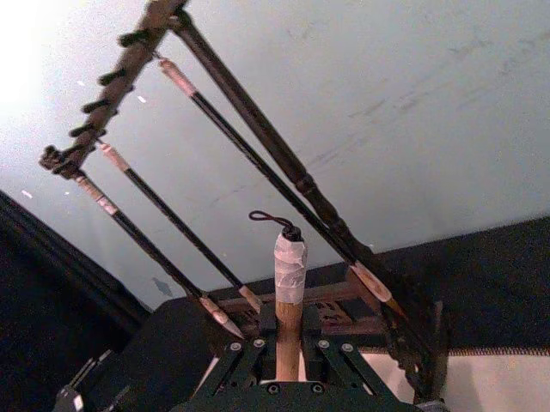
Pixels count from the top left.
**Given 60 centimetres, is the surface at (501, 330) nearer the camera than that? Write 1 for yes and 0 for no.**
1

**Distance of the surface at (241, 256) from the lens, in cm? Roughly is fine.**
Depth: 63 centimetres.

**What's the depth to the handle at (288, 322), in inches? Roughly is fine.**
Around 6 inches.

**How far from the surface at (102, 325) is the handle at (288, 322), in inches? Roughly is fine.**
Roughly 42 inches in a straight line.

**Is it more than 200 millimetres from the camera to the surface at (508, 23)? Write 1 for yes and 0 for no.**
1

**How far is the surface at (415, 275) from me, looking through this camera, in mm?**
I'd estimate 388 millimetres.

